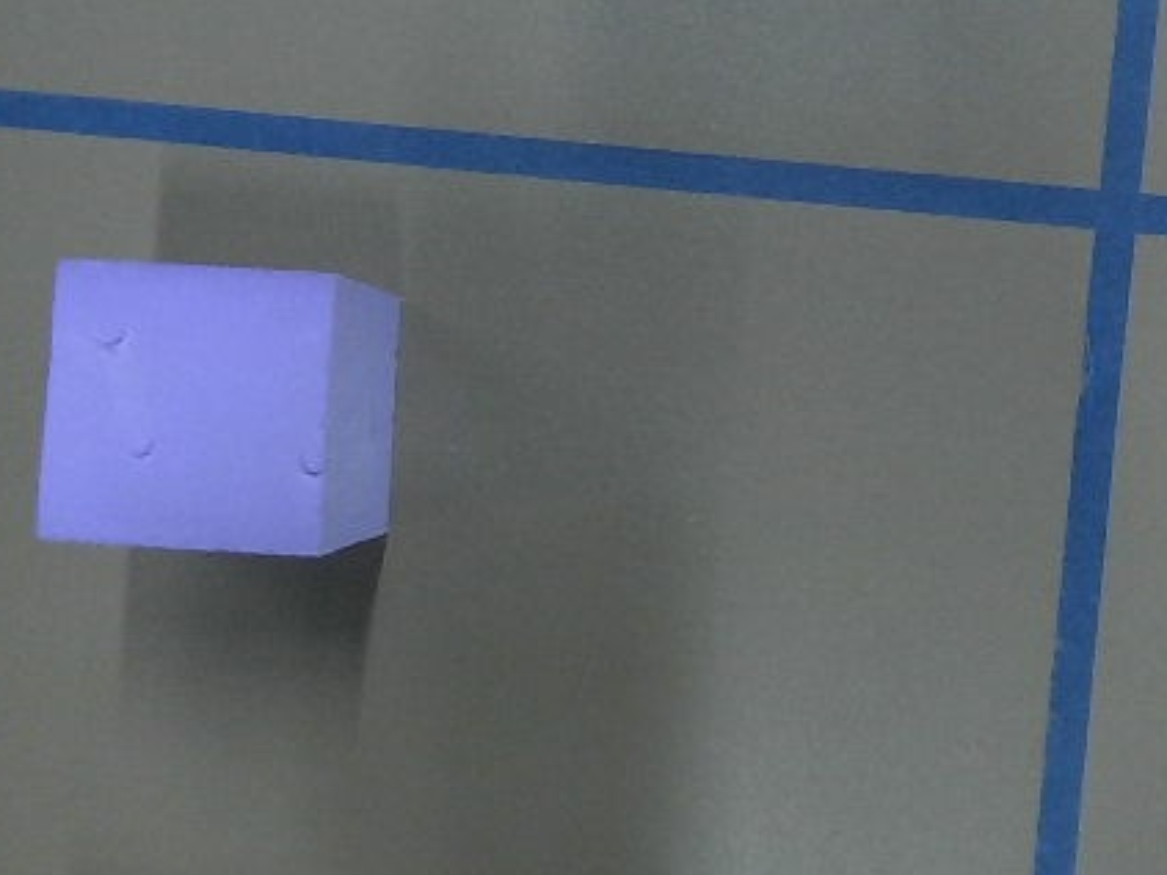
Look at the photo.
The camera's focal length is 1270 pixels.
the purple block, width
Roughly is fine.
0.08 m
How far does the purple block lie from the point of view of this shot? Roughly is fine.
0.27 m
